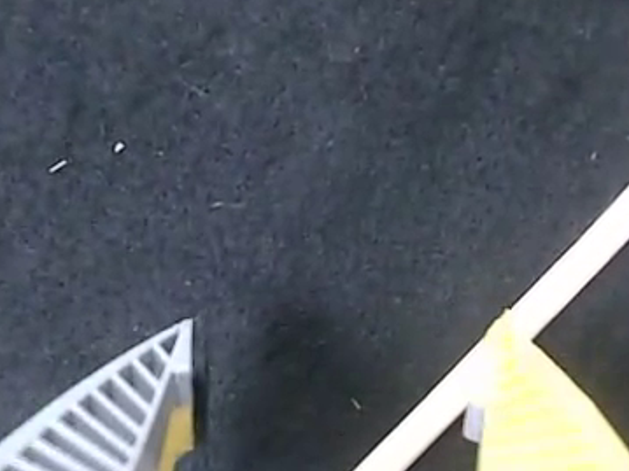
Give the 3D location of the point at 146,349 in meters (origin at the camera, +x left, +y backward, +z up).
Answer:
(0.025, -0.115, -0.017)

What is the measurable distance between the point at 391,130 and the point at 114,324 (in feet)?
0.20

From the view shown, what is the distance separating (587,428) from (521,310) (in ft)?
0.12

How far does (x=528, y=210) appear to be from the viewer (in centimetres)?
13.8

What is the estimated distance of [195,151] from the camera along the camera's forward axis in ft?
0.47

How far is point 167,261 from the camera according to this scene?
0.14 m

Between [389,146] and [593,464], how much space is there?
6.3 cm

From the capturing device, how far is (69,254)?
0.14 meters

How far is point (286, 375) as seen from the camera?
13.8 centimetres

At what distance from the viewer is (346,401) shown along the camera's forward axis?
0.14 metres

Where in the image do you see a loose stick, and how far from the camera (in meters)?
(610, 235), 0.137 meters

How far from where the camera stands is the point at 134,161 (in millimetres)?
143

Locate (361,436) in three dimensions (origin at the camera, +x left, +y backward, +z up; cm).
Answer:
(-0.8, -13.7, -3.4)

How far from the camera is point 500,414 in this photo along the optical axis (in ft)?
0.35
